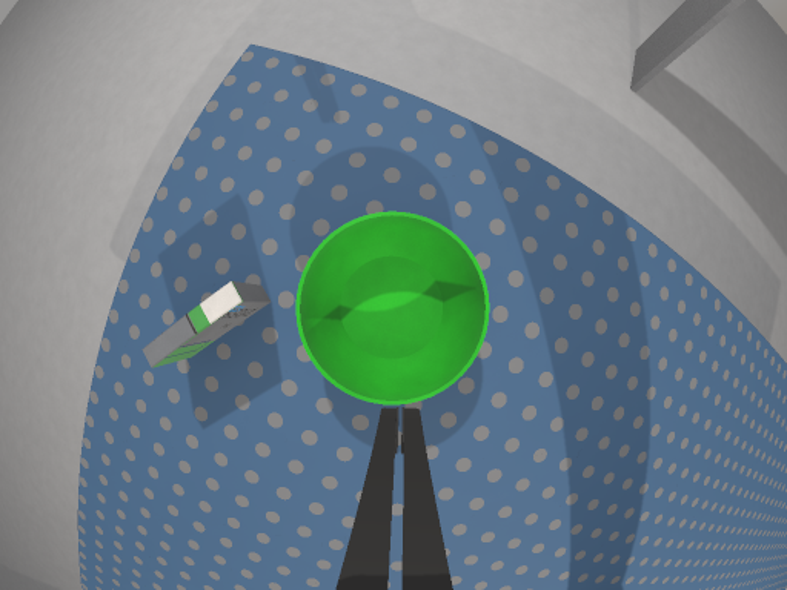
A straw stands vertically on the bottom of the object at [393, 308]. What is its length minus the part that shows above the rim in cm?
approx. 4.2 cm
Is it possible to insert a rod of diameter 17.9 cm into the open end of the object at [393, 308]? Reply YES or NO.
NO
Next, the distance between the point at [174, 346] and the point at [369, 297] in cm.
approx. 13.4 cm
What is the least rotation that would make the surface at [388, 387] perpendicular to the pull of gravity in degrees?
approx. 71°
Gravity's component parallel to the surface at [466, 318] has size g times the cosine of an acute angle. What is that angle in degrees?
approx. 24°
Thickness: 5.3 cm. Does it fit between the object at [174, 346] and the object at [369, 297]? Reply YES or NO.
NO
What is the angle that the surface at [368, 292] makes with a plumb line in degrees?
approx. 90°
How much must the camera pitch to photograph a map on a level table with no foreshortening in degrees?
approx. 2°
